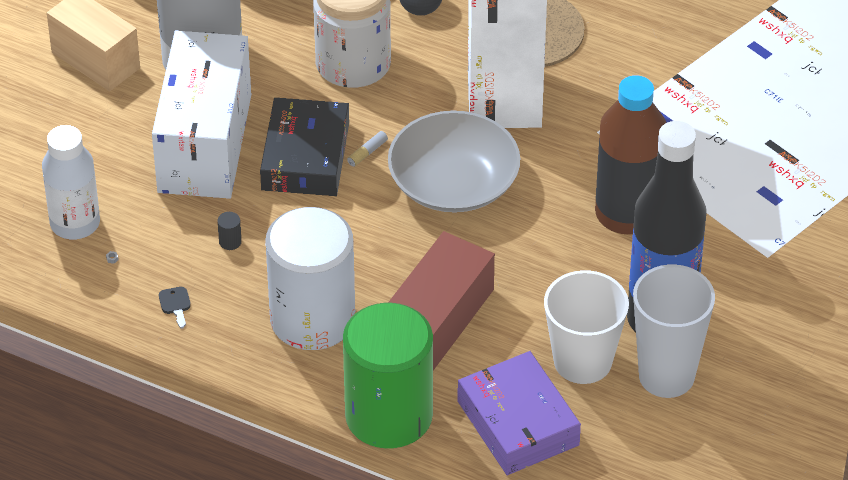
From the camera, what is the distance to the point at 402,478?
2.659 metres

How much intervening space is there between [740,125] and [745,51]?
9.6 centimetres

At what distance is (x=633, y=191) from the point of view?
9.077 ft

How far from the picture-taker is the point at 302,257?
2647 millimetres

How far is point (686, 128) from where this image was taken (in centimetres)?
257.8

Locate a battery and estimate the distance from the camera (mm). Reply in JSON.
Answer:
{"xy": [367, 148], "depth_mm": 2865}

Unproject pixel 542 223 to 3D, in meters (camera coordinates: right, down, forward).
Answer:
(0.106, -0.015, 2.819)

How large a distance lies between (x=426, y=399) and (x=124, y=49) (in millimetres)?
501

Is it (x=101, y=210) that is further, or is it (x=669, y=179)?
(x=101, y=210)

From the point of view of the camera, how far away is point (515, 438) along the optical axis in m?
2.621

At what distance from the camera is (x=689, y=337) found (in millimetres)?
2618

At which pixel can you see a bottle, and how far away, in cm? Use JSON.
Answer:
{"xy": [626, 153], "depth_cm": 273.1}

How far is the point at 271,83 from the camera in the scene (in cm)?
293.3

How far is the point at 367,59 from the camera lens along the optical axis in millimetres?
2897

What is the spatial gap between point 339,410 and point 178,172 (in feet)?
0.943

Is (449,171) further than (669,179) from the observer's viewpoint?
Yes

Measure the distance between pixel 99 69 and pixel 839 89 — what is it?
684mm

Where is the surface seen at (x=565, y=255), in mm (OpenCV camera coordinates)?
(125, 14, 2794)
